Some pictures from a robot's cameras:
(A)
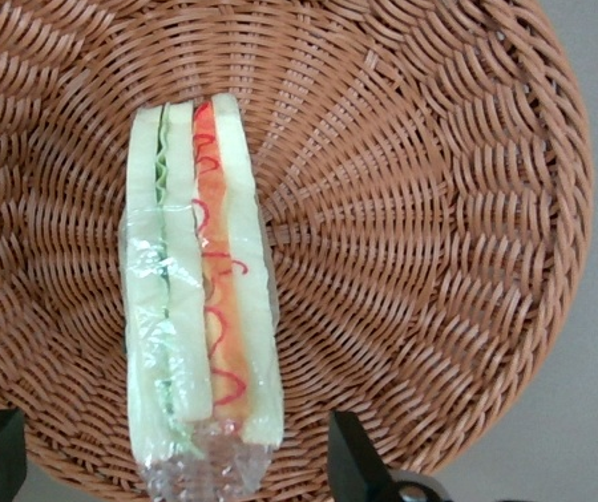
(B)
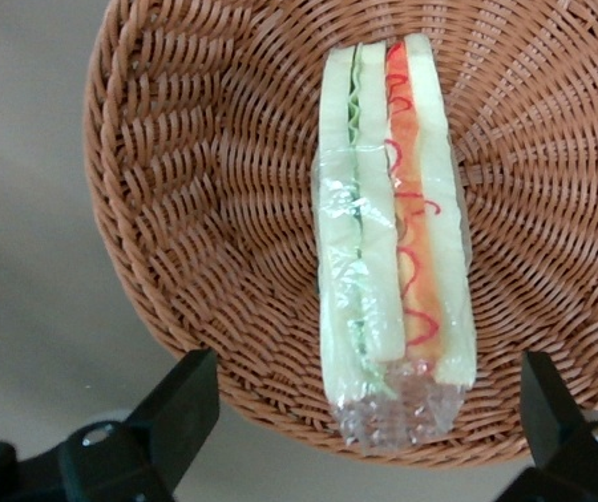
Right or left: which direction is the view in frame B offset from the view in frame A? left
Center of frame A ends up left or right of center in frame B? right
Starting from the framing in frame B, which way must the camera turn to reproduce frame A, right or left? right
